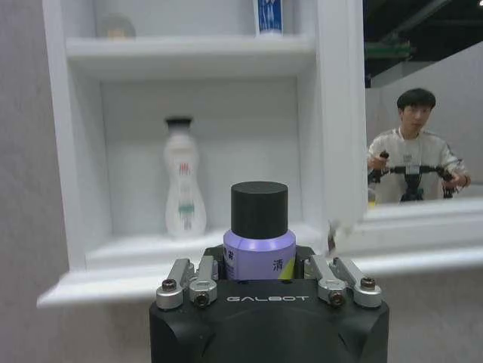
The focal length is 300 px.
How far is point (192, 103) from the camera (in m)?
0.409
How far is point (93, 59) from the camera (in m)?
0.315
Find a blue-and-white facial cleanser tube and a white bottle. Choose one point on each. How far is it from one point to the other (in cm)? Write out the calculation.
Blue-and-white facial cleanser tube: pixel (269, 15), depth ≈ 36.7 cm
White bottle: pixel (185, 190), depth ≈ 35.5 cm
Difference across the image ≈ 24.0 cm
Depth difference = 36.7 − 35.5 = 1.2 cm
Total distance = √(difference across the image² + depth difference²) = √(24.0² + 1.2²) = 24.0 cm
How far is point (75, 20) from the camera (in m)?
0.324
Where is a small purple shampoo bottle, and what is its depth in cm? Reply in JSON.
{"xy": [258, 228], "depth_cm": 17.8}
